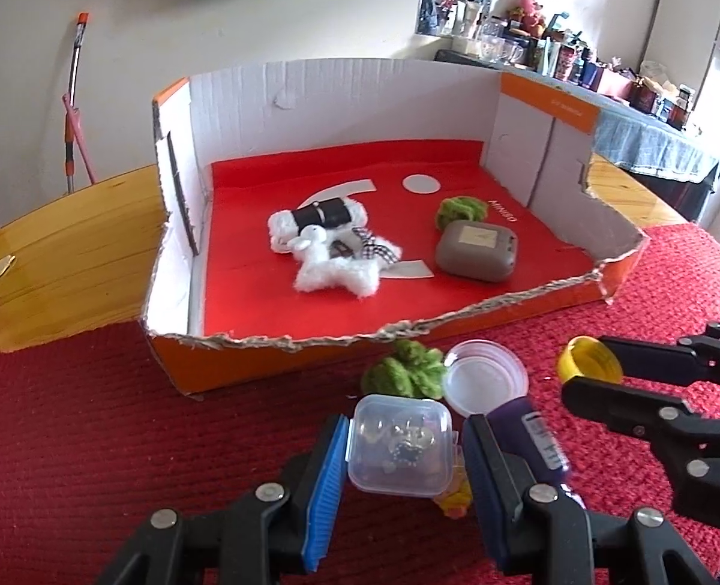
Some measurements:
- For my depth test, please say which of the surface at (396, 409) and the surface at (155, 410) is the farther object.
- The surface at (155, 410) is farther.
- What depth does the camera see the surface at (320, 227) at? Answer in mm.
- The camera is 222 mm from the surface at (320, 227).
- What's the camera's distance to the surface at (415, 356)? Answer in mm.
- Somewhere near 145 mm.
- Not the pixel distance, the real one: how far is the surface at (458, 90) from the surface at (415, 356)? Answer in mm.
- That's roughly 270 mm.
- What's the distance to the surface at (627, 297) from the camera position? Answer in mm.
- It's about 221 mm away.
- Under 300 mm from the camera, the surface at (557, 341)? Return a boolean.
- True
